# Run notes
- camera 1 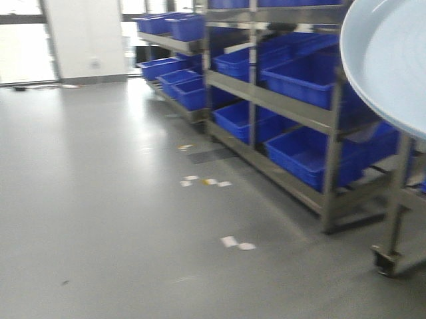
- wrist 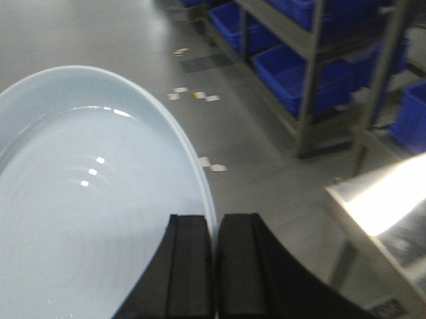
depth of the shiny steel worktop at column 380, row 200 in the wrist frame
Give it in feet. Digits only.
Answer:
1.6
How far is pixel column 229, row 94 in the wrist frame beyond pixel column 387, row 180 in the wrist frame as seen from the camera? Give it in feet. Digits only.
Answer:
4.7
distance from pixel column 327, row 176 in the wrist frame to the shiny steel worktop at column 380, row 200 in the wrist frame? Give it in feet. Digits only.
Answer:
3.2
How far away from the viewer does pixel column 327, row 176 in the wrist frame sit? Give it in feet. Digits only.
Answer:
4.6
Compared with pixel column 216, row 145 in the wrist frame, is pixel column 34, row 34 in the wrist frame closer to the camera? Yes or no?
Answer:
no
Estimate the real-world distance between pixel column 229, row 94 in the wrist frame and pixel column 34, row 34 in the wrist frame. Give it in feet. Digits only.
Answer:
6.7
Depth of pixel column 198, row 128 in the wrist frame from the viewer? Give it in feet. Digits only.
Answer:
5.7
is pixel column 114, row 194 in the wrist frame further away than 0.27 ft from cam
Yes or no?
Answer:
yes
